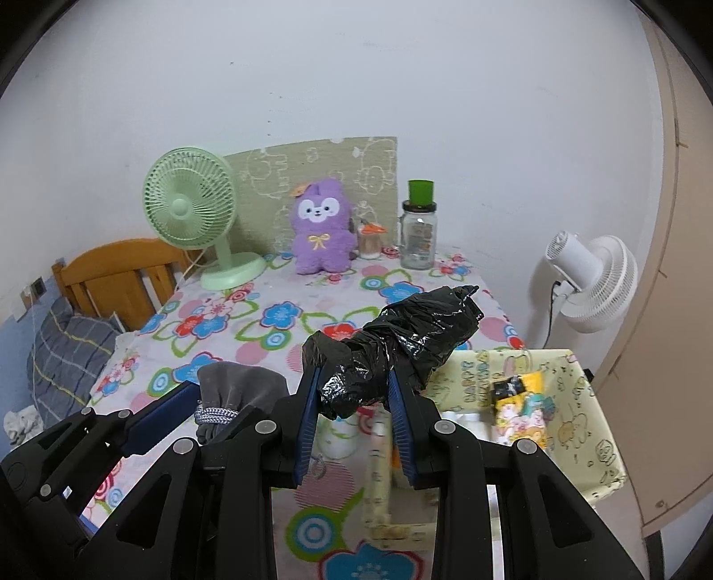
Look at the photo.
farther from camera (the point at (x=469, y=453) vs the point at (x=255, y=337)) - the point at (x=255, y=337)
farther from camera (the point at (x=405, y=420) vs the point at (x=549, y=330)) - the point at (x=549, y=330)
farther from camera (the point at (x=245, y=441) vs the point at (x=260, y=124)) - the point at (x=260, y=124)
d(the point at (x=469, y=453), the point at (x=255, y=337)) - 16.0 in
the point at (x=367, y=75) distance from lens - 18.3 in
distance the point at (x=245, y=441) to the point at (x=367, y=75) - 27.3 in
